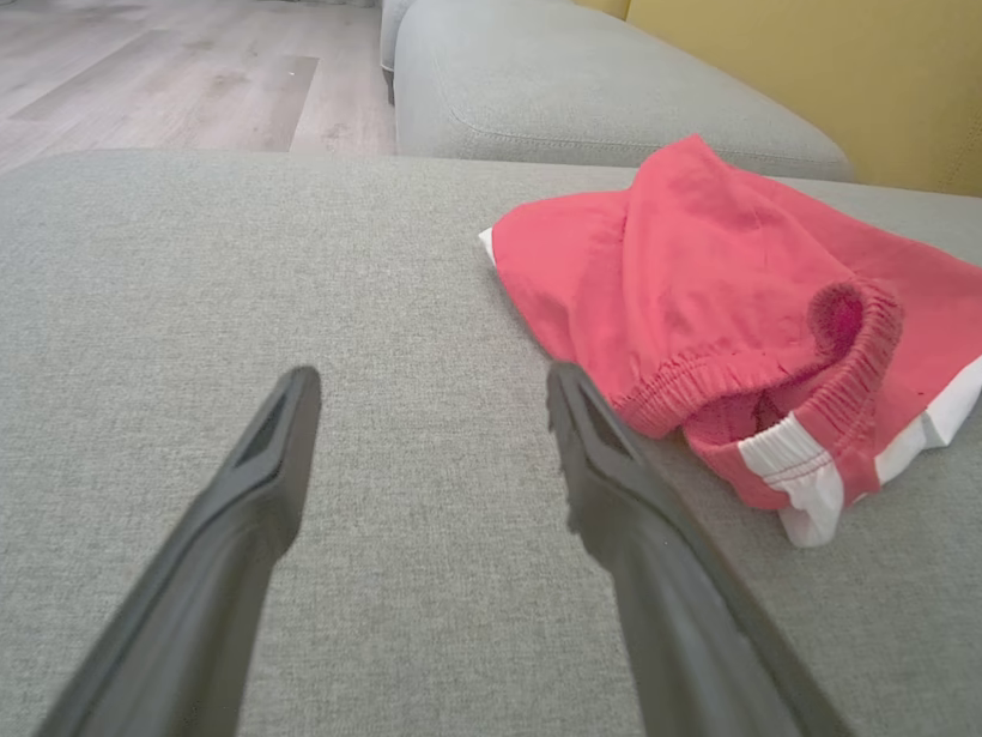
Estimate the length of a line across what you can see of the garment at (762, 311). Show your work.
Real size ≈ 19.9 cm
Edge pixels: (595, 192), (946, 443)
Size in the image = √((946 − 595)² + (443 − 192)²) = 432 px
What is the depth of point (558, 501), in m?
0.21
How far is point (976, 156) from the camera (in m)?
0.68
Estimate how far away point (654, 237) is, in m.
0.28
